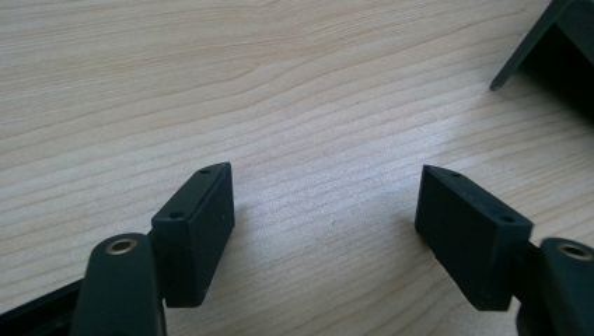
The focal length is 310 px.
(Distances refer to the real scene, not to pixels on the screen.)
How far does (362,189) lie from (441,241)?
40mm

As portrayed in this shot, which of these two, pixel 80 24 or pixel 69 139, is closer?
pixel 69 139

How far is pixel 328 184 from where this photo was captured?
0.388 feet

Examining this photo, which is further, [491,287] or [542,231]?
[542,231]

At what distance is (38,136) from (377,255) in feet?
0.473

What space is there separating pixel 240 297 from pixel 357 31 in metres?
0.140

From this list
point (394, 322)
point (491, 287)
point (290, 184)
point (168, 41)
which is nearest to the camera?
point (491, 287)

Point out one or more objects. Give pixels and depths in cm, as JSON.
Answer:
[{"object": "basket", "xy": [552, 42], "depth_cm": 15.1}]

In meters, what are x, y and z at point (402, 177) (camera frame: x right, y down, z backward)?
(0.042, 0.003, -0.120)

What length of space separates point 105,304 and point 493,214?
0.076 metres

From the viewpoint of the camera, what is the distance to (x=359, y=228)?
110 mm

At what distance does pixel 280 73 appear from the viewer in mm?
146

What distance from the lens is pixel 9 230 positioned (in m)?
0.107

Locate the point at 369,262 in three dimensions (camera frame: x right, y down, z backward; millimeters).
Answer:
(25, 32, -104)

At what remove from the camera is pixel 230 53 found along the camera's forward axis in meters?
0.151

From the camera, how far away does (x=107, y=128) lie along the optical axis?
12.9 cm

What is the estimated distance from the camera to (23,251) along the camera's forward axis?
0.340ft

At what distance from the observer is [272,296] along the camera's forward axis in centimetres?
9.9
